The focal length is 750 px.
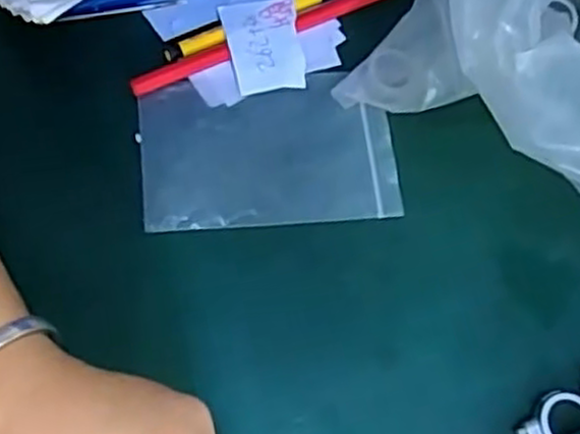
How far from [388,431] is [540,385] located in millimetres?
74

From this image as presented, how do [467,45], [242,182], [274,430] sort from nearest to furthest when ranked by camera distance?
[467,45], [274,430], [242,182]

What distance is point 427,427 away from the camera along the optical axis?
33.8 cm

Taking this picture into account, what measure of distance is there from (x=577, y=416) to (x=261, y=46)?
0.231 metres

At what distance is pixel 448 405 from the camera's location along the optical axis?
34.2cm

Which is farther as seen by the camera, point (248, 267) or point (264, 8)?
point (264, 8)

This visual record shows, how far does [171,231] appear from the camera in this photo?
353 mm

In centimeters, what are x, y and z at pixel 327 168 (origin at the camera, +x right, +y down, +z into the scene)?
(1.9, -2.4, 37.4)

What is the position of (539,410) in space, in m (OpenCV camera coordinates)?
(0.111, 0.086, 0.339)

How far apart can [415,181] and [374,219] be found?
0.030 meters

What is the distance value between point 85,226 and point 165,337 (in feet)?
0.214

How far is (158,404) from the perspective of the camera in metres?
0.241

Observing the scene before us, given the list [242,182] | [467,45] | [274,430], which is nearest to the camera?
[467,45]

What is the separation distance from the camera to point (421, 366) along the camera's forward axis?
1.141 feet

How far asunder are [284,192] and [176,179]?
0.174ft

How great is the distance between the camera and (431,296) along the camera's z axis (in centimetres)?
35.9

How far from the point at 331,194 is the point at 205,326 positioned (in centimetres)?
8.9

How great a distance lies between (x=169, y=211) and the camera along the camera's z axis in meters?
0.353

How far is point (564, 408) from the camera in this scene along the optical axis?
1.105 feet

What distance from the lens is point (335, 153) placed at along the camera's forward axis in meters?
0.377

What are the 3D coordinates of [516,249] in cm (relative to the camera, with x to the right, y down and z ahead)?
(11.0, 1.5, 36.7)

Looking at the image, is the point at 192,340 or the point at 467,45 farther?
the point at 192,340

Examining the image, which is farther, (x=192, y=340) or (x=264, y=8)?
(x=264, y=8)
